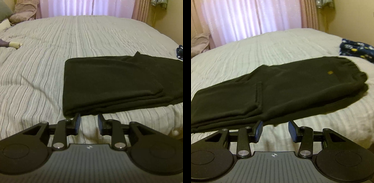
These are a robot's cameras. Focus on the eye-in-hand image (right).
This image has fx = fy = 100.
Q1. distance from camera to point (273, 132) (m)?
A1. It's roughly 0.17 metres from the lens.

Q2. distance from camera to point (286, 70) (m)?
A2. It's roughly 0.32 metres from the lens.

Q3. distance from camera to point (284, 88) (m)?
A3. It's roughly 0.26 metres from the lens.

Q4. distance from camera to point (265, 122) (m)?
A4. It's roughly 0.19 metres from the lens.

Q5. distance from camera to point (200, 109) (m)?
A5. It's roughly 0.22 metres from the lens.

